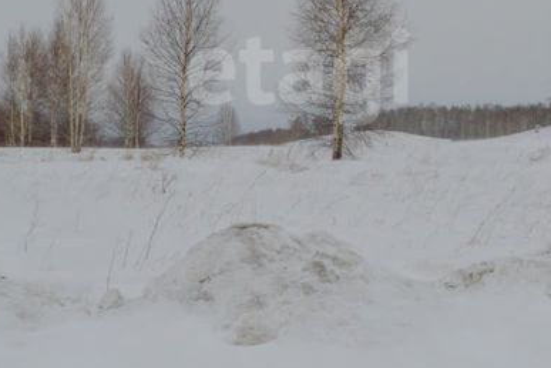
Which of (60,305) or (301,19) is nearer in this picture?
(60,305)

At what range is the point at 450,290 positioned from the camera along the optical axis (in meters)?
5.31

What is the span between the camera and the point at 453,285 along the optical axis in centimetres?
538

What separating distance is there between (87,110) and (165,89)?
537 inches

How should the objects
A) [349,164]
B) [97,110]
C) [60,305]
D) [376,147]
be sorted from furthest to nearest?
[97,110] > [376,147] > [349,164] > [60,305]

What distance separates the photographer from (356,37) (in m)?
19.0

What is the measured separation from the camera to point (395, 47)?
63.6ft

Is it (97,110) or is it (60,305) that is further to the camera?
(97,110)

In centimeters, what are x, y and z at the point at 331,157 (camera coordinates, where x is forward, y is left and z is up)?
(1941, -171, 86)

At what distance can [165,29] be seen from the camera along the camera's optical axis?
22.7 metres

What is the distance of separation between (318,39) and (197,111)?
6.41 m

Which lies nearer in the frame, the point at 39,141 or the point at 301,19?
the point at 301,19

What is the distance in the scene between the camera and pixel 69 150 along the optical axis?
96.3 ft

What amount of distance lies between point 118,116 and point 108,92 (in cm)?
187

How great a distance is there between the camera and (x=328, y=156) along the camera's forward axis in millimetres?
20053

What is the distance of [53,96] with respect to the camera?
121ft

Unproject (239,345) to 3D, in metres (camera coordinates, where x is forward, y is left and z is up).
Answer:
(4.31, 0.22, -1.01)

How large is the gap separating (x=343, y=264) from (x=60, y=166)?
11.2m

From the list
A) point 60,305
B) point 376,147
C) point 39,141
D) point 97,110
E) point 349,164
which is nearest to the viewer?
point 60,305

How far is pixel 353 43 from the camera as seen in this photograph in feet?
62.4

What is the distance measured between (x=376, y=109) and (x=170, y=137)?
28.1ft

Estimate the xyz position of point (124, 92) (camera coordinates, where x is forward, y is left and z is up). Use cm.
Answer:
(4086, 977, 605)

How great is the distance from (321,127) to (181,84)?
5863 mm
